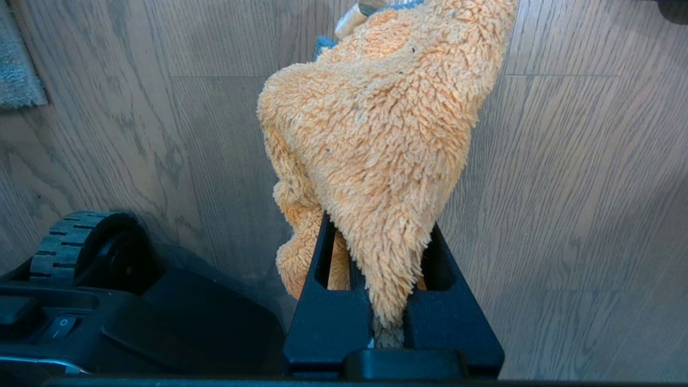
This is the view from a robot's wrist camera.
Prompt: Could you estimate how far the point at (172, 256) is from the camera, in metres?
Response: The camera is separated from the point at (172, 256) by 0.521 metres.

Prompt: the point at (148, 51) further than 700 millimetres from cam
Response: no

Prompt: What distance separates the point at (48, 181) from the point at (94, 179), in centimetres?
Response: The estimated distance from the point at (94, 179) to the point at (48, 181) is 6.8 centimetres.

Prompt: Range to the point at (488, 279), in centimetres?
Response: Relative to the camera, the point at (488, 279) sits at a depth of 51.9 centimetres.

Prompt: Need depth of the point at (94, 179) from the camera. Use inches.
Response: The point at (94, 179) sits 18.4 inches from the camera.

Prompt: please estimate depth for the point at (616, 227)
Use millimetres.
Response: Measured from the camera, the point at (616, 227) is 471 millimetres away.

